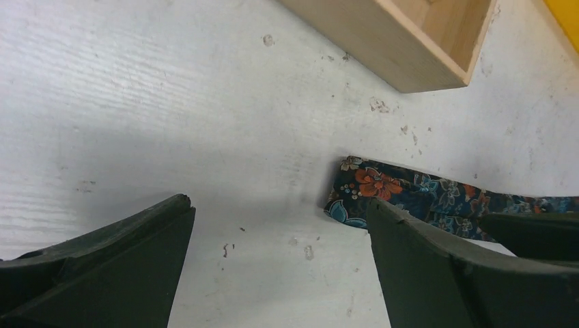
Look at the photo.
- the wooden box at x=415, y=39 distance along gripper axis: 8.1 cm.
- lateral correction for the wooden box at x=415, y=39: Right.
